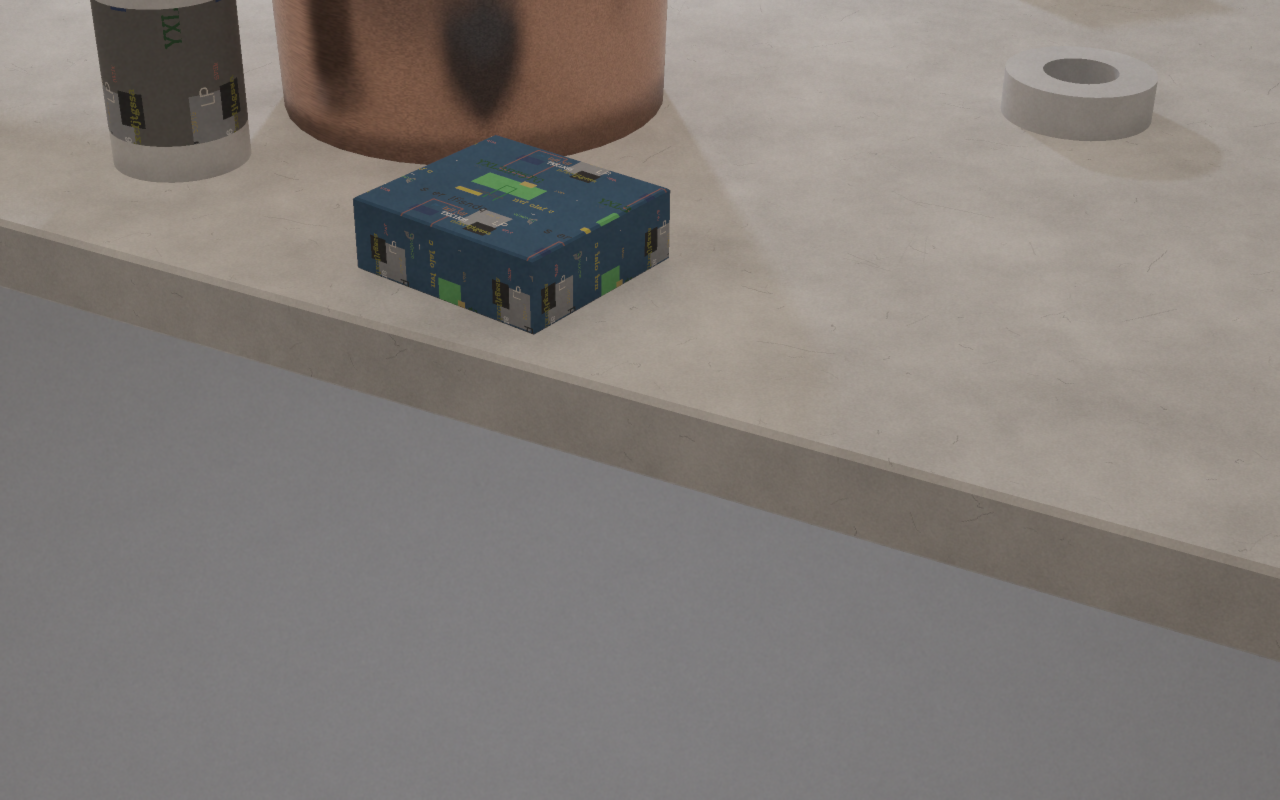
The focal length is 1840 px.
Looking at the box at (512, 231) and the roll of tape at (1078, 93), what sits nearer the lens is the box.
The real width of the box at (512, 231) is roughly 10 cm.
